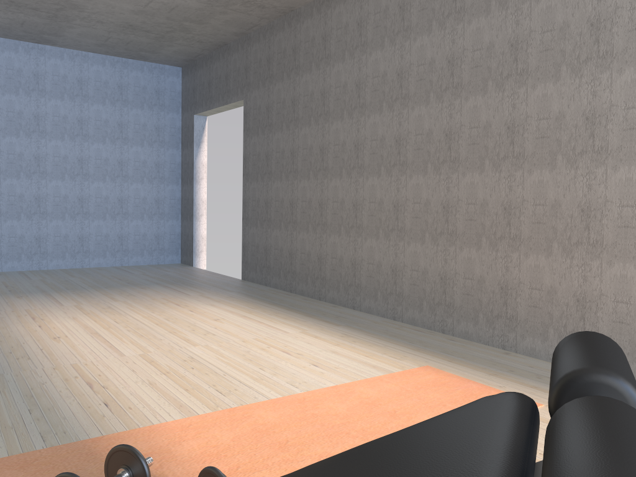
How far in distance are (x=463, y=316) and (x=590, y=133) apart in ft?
4.64

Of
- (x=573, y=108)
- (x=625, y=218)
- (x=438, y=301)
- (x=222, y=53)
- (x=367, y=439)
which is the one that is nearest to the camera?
(x=367, y=439)

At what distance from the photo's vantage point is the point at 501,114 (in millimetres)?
3445

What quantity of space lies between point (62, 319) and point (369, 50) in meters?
3.16

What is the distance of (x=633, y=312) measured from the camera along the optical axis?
9.26ft

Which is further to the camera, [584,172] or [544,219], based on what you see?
[544,219]

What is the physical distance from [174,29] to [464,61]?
3.64m

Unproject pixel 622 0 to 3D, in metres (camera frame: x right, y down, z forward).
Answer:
(1.57, -1.22, 2.83)

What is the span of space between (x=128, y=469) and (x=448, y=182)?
285 centimetres

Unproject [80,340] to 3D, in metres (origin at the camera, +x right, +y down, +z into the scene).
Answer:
(-1.50, 0.65, 3.48)

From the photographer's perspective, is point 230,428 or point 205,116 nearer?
point 230,428

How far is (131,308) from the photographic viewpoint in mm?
4555

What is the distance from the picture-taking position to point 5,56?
6.51 meters

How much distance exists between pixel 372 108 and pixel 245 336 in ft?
6.83

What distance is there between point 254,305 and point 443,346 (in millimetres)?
1853

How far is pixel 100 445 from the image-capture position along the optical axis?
2003 mm

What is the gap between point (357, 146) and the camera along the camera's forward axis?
461cm

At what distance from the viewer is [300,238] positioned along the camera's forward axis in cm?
535

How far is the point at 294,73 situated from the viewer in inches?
212

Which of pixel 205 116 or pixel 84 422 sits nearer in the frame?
pixel 84 422

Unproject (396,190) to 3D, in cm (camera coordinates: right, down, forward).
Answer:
(60, -37, 423)

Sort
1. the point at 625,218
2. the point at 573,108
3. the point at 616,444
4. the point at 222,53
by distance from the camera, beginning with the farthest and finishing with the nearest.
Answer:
1. the point at 222,53
2. the point at 573,108
3. the point at 625,218
4. the point at 616,444

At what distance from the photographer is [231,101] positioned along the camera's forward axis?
6498mm
